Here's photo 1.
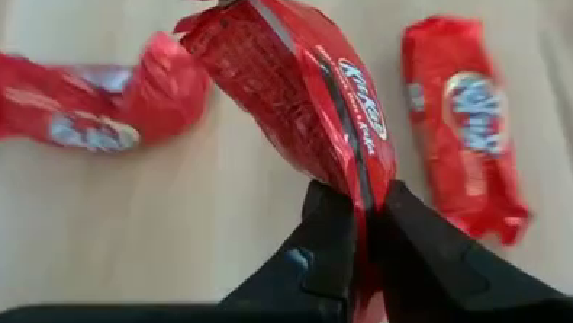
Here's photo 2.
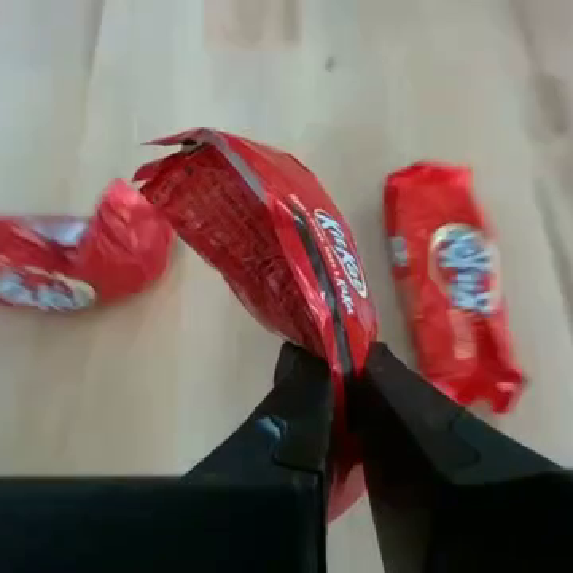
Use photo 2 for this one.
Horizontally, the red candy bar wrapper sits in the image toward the right.
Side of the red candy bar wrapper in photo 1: right.
